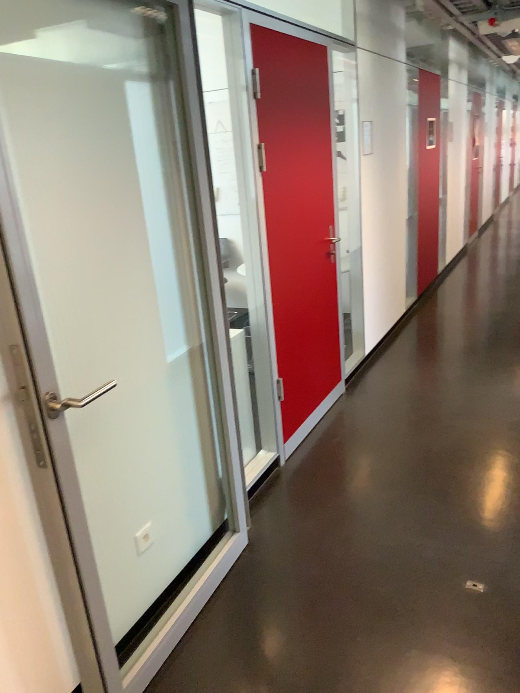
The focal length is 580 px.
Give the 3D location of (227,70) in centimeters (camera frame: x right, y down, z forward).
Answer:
(-13, -113, 242)

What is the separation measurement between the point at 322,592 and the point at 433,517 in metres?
0.67

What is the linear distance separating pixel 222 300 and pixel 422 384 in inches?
83.4

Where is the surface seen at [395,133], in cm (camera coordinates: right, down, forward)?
(112, -169, 471)

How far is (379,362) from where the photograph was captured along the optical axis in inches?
171

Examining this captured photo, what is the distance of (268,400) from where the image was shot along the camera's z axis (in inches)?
116

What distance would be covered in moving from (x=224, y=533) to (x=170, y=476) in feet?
1.39

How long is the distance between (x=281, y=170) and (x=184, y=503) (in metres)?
1.67

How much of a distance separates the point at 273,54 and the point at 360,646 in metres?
2.48

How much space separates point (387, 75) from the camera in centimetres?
443

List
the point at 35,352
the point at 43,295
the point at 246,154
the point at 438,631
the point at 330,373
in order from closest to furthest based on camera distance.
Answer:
1. the point at 35,352
2. the point at 43,295
3. the point at 438,631
4. the point at 246,154
5. the point at 330,373

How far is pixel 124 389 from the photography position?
191cm

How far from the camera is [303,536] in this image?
2.46 metres

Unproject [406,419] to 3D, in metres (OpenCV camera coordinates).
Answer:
(0.88, 0.48, 3.42)

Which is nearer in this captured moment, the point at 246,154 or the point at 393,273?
the point at 246,154

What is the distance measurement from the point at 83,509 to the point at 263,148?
1.77 m

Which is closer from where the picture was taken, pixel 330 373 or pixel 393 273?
pixel 330 373

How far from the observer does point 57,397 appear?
1.47m

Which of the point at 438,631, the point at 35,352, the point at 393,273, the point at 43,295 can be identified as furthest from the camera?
the point at 393,273

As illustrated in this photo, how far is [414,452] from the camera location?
3.05 meters

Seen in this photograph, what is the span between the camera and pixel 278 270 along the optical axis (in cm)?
294

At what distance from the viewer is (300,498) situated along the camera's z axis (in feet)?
8.99

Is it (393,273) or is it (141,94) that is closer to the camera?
(141,94)
